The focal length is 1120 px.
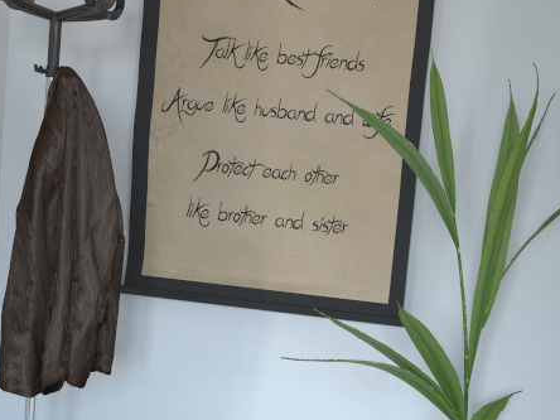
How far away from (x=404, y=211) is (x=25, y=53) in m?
1.11

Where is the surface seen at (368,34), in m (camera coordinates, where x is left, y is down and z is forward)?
(-0.23, -0.44, 2.86)

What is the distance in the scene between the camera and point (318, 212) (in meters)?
2.91

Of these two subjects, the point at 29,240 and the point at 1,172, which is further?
the point at 1,172

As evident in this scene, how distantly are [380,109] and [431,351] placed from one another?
0.76 m

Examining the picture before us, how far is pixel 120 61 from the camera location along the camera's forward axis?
3044 millimetres

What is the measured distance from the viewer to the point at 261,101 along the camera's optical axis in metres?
2.93

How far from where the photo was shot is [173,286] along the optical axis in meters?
3.01

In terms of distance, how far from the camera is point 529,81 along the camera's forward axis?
2807mm

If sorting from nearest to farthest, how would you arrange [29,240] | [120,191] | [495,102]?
[29,240]
[495,102]
[120,191]

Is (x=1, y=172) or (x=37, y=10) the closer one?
(x=37, y=10)

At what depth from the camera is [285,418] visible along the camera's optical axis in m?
2.99

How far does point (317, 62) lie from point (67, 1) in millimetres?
704

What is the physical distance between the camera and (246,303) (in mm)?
2959

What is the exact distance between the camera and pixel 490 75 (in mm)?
2828

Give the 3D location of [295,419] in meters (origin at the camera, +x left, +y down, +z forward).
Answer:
(-0.04, 0.56, 2.98)

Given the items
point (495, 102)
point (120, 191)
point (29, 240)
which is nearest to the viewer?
point (29, 240)

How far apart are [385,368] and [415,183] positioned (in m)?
0.65

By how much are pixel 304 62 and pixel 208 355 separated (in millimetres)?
822

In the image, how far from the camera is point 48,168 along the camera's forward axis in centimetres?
250

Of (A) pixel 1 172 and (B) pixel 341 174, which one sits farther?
(A) pixel 1 172

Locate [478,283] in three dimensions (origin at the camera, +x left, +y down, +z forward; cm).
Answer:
(-44, 16, 247)

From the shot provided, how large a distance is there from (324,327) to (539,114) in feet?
2.58
